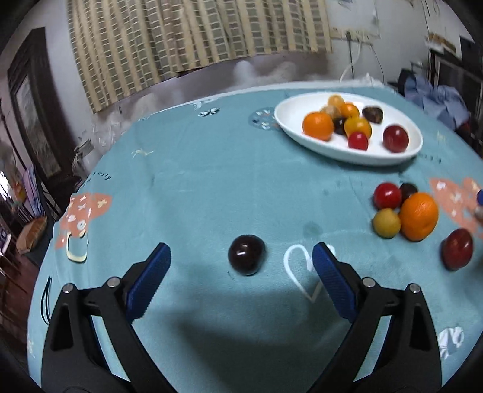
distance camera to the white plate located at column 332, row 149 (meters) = 0.184
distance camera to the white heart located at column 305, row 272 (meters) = 0.128
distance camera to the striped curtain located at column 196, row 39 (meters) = 0.610
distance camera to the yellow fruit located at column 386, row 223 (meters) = 0.121
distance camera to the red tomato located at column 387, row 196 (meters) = 0.135
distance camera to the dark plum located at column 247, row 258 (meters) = 0.126
